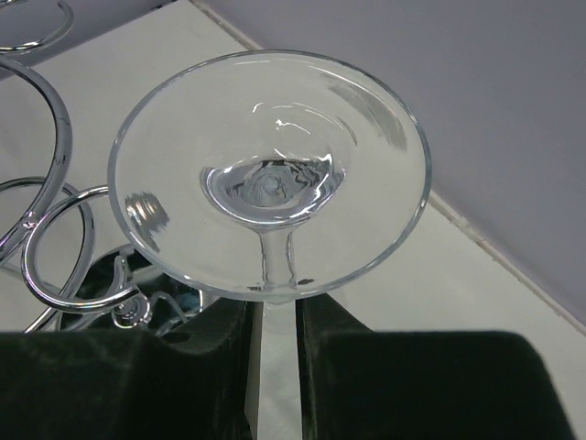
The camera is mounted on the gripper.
Question: How far back from the lens is point 536,93? (Unit: centimetres)
Answer: Approx. 24.1 cm

Question: From where this photo was taken, how far away is point 6,300? (Unit: centimetres)
Answer: Approx. 34.8 cm

Question: How much distance separates the camera from point 251,19? (Unit: centimetres)
Answer: Approx. 51.4 cm

